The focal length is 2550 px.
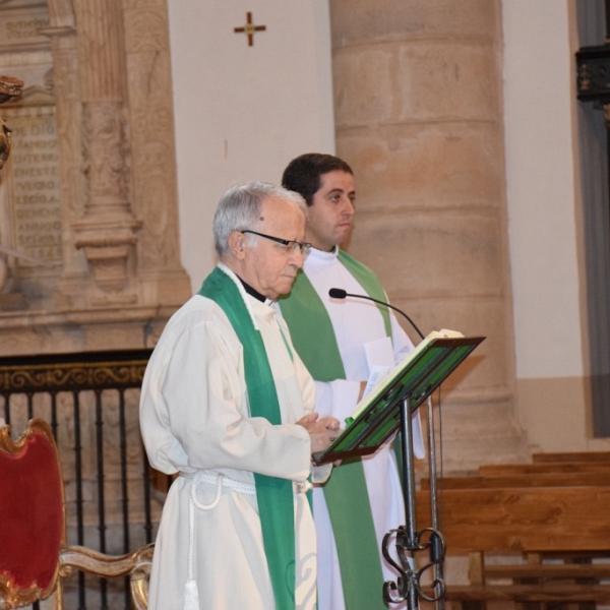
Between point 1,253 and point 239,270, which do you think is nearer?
point 239,270

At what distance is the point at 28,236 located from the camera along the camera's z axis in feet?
54.1

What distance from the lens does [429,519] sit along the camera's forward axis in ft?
39.0

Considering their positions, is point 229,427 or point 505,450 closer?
point 229,427

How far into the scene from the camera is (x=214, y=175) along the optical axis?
15.6m

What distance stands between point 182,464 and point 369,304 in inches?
121

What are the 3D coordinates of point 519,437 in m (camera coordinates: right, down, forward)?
(1.22, 0.76, 14.52)

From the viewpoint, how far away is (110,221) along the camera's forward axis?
1559cm

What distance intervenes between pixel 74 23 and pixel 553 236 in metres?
3.33

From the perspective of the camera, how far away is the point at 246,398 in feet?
21.9

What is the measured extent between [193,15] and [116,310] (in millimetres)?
1887

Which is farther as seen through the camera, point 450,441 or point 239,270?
point 450,441

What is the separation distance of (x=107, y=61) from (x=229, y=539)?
9.58 meters

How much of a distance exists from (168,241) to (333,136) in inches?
48.7

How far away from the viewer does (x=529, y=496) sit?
36.0ft

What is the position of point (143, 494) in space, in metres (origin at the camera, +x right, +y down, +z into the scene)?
(-0.96, 1.13, 15.20)

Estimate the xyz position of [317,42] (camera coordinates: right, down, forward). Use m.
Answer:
(0.08, -1.60, 15.48)

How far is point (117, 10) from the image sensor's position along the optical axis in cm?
1582

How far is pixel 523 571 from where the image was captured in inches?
489

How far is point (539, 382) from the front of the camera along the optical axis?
605 inches

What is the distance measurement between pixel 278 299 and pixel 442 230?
5027 mm
